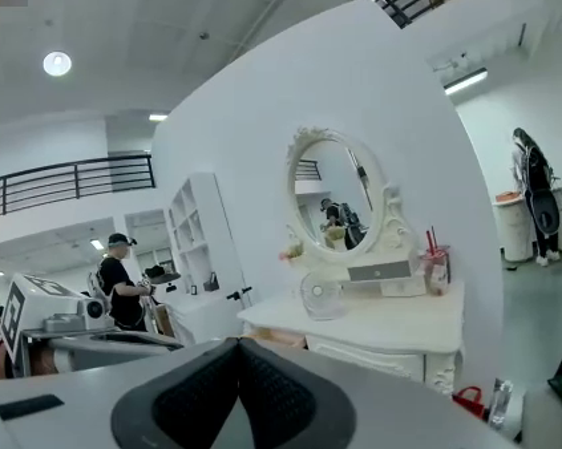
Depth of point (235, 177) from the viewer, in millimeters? 1601 millimeters
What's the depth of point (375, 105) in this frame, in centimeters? 80.7 centimeters
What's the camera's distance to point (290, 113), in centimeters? 112.1 centimeters
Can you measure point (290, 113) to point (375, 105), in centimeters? 49.1 centimeters
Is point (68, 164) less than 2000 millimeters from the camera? No
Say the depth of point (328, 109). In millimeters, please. 960 millimeters
